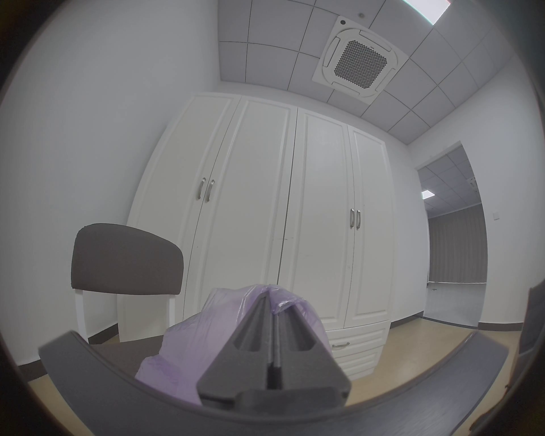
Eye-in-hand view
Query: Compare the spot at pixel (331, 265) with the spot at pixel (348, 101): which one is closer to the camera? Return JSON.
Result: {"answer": "spot at pixel (331, 265)"}
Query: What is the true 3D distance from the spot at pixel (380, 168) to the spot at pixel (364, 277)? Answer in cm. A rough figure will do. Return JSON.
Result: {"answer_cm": 78}
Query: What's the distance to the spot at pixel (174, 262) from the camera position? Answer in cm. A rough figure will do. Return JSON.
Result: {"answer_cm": 47}
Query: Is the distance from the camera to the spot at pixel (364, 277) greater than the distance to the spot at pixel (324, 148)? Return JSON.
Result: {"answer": false}
